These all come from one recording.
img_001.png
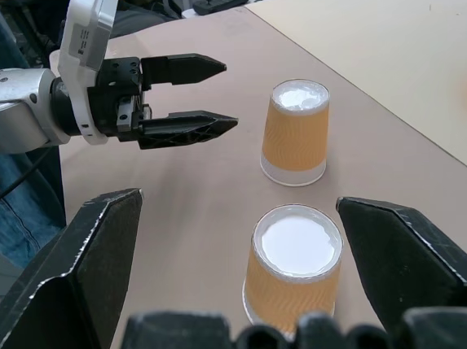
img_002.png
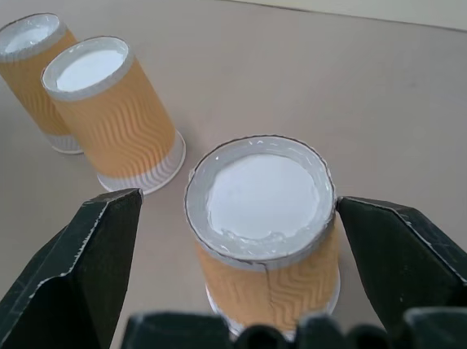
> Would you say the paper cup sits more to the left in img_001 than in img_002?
no
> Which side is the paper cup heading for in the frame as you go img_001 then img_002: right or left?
left
